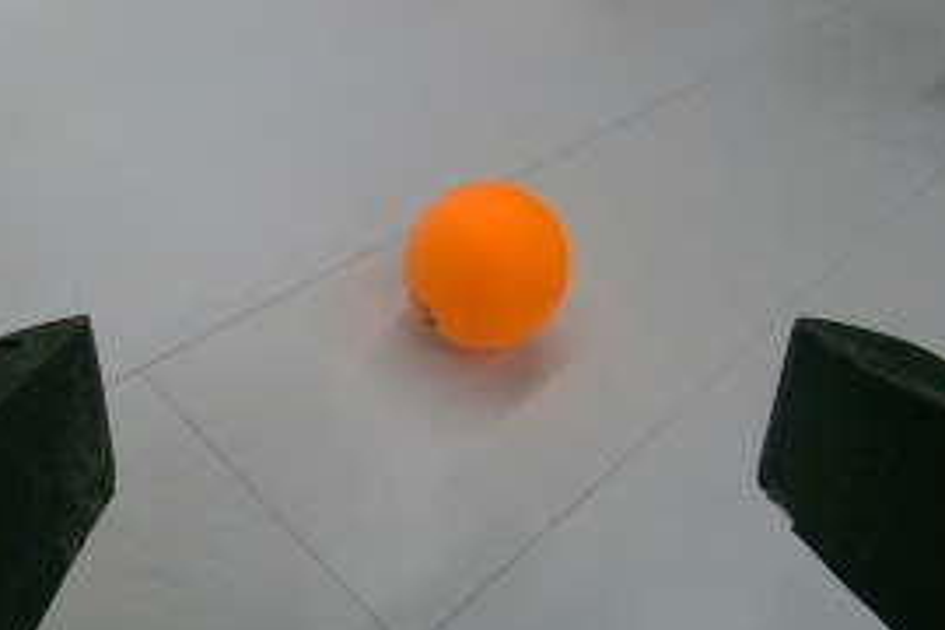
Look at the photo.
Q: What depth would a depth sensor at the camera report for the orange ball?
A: The distance between the lens and the orange ball is 16.9 centimetres.
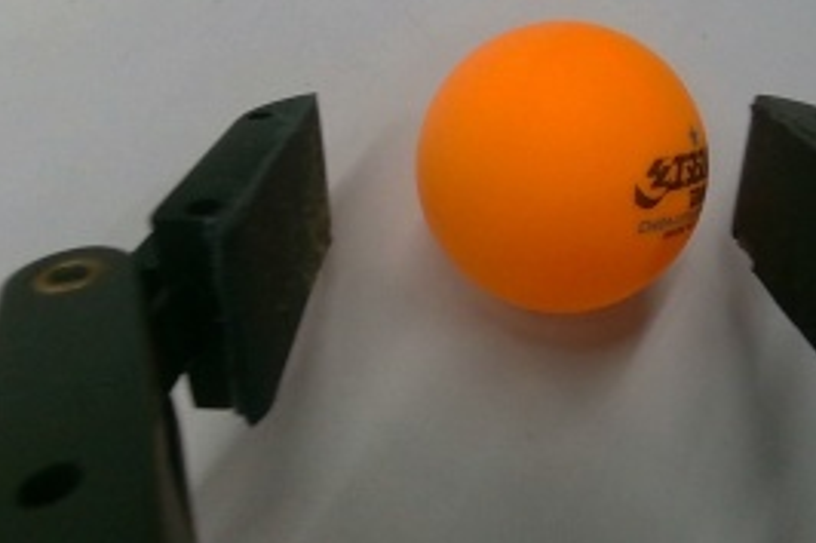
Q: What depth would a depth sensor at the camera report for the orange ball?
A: The distance between the lens and the orange ball is 7.5 centimetres.
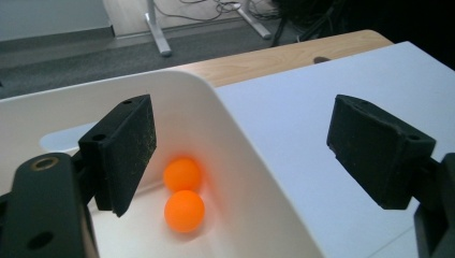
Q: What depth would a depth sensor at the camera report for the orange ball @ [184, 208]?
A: The distance between the lens and the orange ball @ [184, 208] is 23.3 centimetres.
